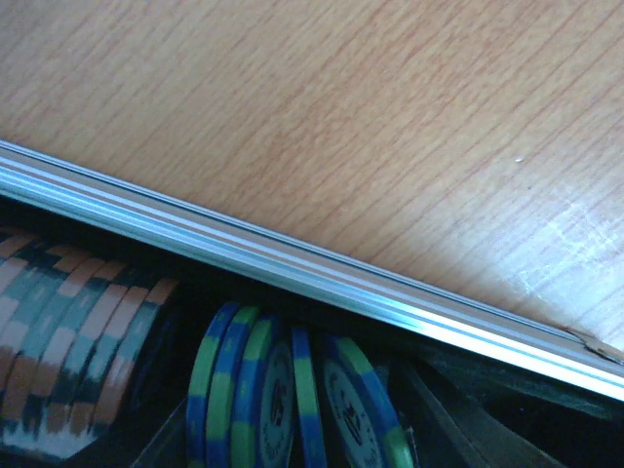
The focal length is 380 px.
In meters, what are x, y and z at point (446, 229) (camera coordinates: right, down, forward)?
(0.037, -0.002, 0.103)

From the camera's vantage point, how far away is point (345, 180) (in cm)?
9.9

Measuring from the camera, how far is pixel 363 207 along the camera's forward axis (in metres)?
0.100

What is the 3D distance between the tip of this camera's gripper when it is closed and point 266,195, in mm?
46

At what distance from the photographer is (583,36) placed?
0.094 meters

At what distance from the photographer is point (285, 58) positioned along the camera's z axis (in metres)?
0.092

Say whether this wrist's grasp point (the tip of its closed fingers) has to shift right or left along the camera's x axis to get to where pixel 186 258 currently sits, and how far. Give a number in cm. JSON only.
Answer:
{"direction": "left", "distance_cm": 2.5}

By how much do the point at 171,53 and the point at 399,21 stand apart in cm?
5.5

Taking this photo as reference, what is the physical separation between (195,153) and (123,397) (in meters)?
0.058

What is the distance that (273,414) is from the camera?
7.2 cm

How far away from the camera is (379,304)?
0.234 feet

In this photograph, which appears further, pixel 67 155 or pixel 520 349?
pixel 67 155

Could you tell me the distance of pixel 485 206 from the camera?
102mm

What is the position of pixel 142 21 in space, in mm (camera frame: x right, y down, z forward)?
(-39, -50, 89)

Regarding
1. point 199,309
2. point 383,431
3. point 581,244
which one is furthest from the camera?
point 581,244

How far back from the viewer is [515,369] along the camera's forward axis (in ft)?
0.261

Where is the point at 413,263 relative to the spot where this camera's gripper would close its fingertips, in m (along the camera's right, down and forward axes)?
(0.028, -0.027, 0.009)

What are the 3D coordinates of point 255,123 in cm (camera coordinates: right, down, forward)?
(-1.3, -2.8, 9.5)

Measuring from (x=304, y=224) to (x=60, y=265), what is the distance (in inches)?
2.17

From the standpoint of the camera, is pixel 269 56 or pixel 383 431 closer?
pixel 383 431

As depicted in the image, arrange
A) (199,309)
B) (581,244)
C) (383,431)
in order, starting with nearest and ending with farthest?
1. (383,431)
2. (199,309)
3. (581,244)

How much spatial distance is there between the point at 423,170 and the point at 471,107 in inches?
0.76

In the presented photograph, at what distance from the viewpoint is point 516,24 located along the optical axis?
0.092 m

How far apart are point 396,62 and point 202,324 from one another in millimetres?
78

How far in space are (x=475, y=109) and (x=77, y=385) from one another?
10.5 cm

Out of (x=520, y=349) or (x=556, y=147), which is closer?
(x=520, y=349)
